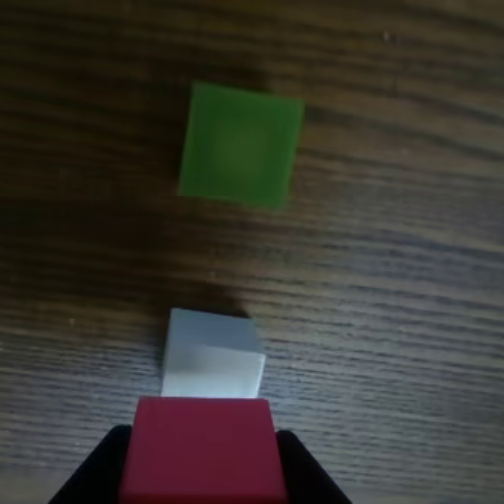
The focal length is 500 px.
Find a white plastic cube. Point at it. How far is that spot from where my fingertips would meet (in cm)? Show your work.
Where the fingertips would meet: at (197, 460), depth: about 9.6 cm
White plastic cube: at (213, 357), depth: about 13.1 cm
Forward = object depth - fingertip depth = 13.1 - 9.6 = 3.5 cm
Right of the fingertips: about 0.4 cm
Down from the fingertips: about -1.5 cm
Straight-line distance = sqrt(forward^2 + right^2 + down^2) = sqrt(3.5^2 + 0.4^2 + (-1.5)^2) = 3.8 cm
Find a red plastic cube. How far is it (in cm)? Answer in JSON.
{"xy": [202, 454], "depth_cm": 8.3}
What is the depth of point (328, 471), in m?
0.171
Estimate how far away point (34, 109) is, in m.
0.138
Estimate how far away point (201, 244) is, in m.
0.149
